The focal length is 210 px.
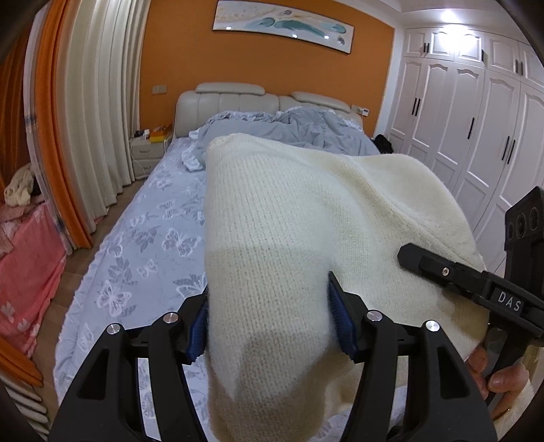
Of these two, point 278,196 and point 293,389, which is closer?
point 293,389

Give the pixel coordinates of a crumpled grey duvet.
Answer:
(299, 129)

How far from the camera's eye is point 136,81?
1.386 meters

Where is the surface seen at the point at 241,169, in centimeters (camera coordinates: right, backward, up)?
(-1.9, -13.1, 3.3)

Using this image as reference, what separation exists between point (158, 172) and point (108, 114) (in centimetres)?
81.9

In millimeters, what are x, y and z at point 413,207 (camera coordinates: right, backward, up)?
(133, -164, 13)

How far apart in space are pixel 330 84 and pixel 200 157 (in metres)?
1.704

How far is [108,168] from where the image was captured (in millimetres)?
1239

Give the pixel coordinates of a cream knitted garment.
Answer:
(306, 221)

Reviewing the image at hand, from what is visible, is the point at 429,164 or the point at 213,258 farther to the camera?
the point at 429,164

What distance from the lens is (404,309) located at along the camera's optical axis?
0.122m

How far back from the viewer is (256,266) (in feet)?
0.296

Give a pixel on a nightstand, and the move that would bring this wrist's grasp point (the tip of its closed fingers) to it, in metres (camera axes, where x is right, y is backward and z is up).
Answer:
[149,149], offset (-1.102, -1.450, 0.686)

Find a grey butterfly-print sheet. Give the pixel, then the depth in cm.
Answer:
(153, 238), 61.2 cm

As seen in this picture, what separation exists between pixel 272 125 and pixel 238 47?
3.384 feet

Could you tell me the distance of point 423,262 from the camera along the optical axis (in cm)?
11.9

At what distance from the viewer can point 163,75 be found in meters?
1.505

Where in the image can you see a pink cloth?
(23, 272)

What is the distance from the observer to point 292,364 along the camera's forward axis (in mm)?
72

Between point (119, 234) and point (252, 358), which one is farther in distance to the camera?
point (119, 234)

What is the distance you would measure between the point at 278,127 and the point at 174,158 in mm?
777

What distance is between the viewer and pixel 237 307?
0.082m
